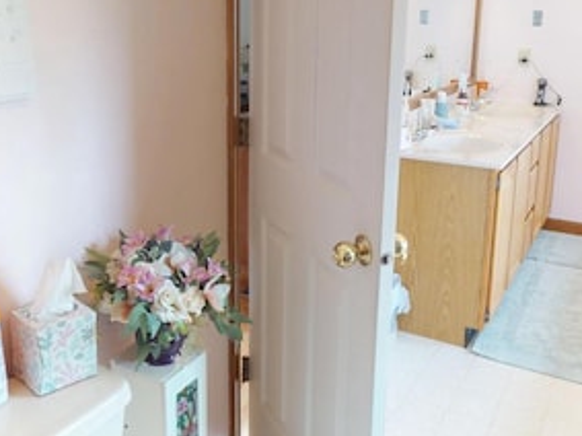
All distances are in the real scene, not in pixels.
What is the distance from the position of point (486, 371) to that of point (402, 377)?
354mm

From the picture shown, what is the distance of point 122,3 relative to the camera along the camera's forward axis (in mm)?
1316

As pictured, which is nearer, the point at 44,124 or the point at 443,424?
the point at 44,124

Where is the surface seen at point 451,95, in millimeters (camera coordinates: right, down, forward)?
(929, -728, 3677)

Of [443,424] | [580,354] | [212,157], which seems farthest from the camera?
[580,354]

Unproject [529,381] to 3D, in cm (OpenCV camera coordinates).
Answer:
(93, 62, 264)

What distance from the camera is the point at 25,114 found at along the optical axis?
116 cm

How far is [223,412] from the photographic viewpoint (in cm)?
201

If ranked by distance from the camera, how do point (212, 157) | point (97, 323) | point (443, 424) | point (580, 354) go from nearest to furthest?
point (97, 323)
point (212, 157)
point (443, 424)
point (580, 354)

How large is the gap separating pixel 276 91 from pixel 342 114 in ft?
1.07

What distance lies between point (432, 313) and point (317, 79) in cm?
178

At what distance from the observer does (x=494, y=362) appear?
2752 millimetres

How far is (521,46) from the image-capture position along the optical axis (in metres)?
4.04

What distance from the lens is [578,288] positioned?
3457 mm

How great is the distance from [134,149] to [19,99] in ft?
1.15

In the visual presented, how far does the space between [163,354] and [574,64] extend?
11.5 ft

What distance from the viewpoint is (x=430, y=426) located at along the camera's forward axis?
2357 millimetres

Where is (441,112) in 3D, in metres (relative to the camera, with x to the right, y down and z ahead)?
(0.80, -0.58, 3.38)

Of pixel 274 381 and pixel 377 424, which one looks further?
pixel 274 381

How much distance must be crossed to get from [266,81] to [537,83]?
9.80ft

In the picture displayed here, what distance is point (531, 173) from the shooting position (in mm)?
3333

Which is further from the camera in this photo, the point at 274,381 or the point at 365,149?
the point at 274,381

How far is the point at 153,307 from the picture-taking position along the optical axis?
1.29 metres
